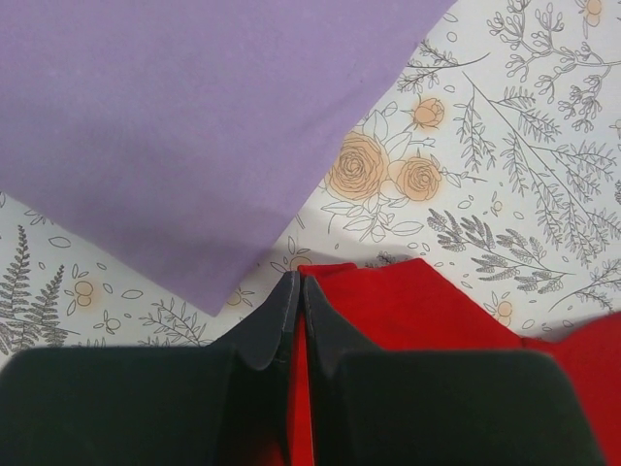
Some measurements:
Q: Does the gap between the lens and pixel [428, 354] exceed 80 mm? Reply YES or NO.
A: NO
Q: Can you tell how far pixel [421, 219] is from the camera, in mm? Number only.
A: 231
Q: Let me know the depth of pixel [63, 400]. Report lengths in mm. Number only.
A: 30
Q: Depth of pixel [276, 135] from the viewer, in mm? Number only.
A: 192
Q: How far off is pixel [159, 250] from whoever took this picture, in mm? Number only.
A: 192
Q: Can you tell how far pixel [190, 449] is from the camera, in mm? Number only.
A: 28
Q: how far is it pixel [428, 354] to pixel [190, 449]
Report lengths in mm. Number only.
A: 20
